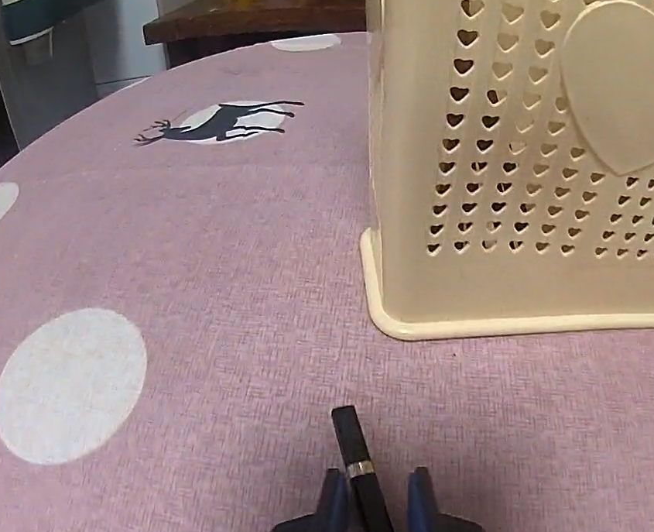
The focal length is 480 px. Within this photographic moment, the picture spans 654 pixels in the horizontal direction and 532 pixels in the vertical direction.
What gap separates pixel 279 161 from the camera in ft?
0.852

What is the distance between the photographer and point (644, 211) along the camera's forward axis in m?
0.125

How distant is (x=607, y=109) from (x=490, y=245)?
5.7 cm

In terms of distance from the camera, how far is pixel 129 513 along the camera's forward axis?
0.118m

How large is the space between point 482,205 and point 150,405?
12.2cm

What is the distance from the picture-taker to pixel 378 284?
17.2 centimetres

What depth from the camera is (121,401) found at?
0.149 m

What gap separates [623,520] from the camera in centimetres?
10.6

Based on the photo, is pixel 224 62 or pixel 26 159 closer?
pixel 26 159

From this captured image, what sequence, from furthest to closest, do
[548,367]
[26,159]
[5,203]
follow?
[26,159] → [5,203] → [548,367]

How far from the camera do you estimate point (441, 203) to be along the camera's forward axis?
0.127 metres

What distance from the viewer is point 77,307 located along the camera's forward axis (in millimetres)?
185

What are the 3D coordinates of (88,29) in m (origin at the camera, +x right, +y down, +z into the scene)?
(-0.454, -0.469, 0.743)

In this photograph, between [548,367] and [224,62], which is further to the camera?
[224,62]

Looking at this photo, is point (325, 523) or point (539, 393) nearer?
point (325, 523)

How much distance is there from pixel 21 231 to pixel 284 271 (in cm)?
17.0

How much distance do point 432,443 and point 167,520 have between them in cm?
8.3

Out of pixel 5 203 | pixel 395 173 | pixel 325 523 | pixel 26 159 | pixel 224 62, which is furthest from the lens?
pixel 224 62

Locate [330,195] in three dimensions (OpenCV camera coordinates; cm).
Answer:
(0.1, -3.5, 23.1)

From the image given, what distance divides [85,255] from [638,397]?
0.804 feet

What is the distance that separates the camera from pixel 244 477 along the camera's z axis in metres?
0.127

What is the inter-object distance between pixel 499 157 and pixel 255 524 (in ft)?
0.389

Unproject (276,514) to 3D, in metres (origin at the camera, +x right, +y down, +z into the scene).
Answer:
(-0.015, 0.068, 0.118)
